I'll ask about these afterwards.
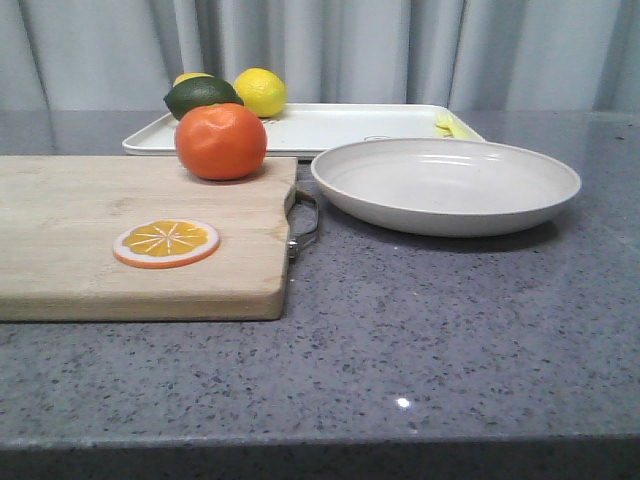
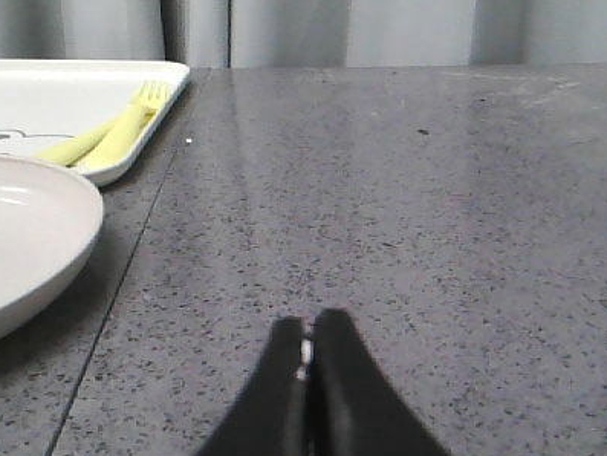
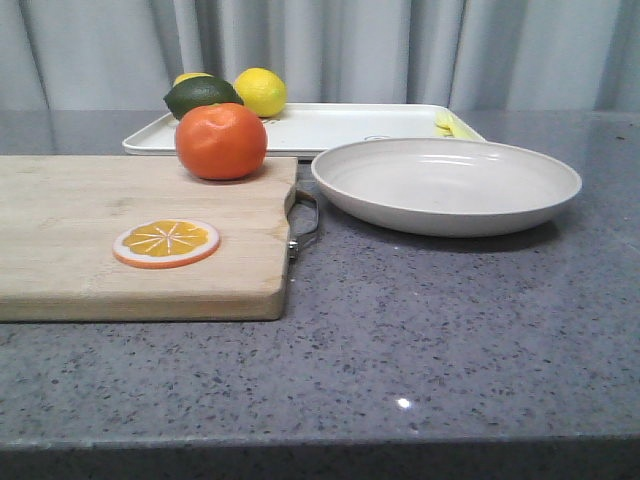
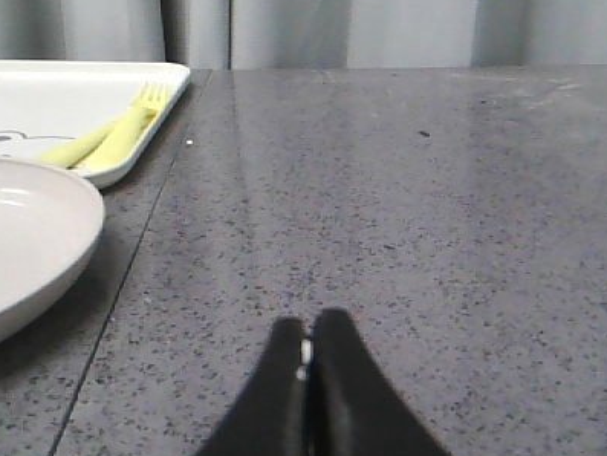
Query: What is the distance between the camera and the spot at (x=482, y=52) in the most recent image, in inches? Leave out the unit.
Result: 27.8
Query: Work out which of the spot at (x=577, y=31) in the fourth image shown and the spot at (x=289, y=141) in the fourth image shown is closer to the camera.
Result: spot at (x=289, y=141) in the fourth image shown
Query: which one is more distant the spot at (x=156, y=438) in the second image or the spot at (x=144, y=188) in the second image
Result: spot at (x=144, y=188) in the second image
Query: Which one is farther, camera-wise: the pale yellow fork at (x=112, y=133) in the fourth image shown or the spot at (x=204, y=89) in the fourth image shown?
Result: spot at (x=204, y=89) in the fourth image shown
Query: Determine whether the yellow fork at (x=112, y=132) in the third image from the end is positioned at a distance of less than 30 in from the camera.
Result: yes
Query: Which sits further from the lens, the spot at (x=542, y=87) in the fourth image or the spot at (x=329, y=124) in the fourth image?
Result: spot at (x=542, y=87) in the fourth image
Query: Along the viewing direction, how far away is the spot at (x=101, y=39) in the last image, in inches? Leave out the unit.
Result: 27.1
